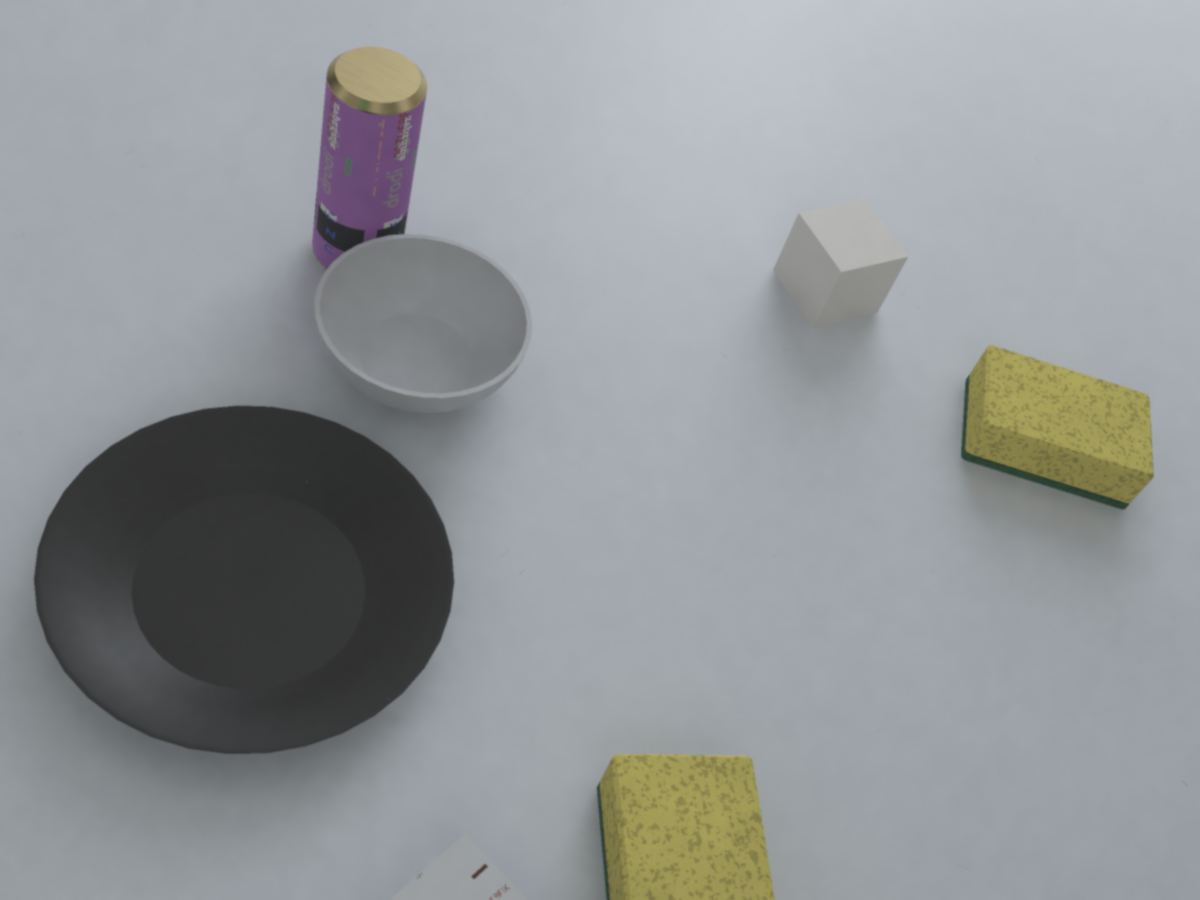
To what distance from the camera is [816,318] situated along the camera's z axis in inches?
35.45

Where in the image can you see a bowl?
(422,322)

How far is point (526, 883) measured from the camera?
0.650m

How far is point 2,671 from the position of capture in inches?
25.84

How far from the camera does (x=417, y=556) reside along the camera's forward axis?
28.43 inches

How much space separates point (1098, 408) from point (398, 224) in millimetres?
433

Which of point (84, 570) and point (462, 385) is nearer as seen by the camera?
point (84, 570)

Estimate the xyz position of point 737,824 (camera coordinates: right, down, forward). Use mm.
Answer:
(63, 170, 652)

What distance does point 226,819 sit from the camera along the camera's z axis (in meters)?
0.638

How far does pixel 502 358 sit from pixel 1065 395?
0.343 meters

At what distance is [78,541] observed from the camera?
685 millimetres

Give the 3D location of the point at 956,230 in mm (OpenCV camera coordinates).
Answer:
(248, -152, 996)

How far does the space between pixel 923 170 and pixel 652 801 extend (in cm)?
56.2

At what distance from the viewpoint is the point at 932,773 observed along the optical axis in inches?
28.79

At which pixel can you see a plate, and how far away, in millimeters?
(244,579), 707 millimeters

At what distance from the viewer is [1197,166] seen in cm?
110.6

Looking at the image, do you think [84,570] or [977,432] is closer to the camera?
[84,570]

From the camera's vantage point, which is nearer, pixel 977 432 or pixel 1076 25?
pixel 977 432

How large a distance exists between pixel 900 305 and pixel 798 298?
0.244ft
